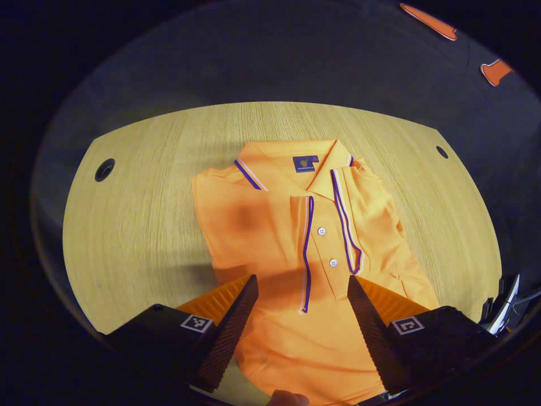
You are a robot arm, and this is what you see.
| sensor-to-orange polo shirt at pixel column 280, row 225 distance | 21 centimeters |
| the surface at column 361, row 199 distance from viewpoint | 22 centimeters |
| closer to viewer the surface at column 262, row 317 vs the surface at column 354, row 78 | the surface at column 262, row 317 |
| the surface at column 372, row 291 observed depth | 10 centimeters |
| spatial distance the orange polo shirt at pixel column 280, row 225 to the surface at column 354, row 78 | 36 centimeters |
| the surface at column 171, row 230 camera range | 21 centimeters |
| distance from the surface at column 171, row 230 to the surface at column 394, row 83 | 53 centimeters |
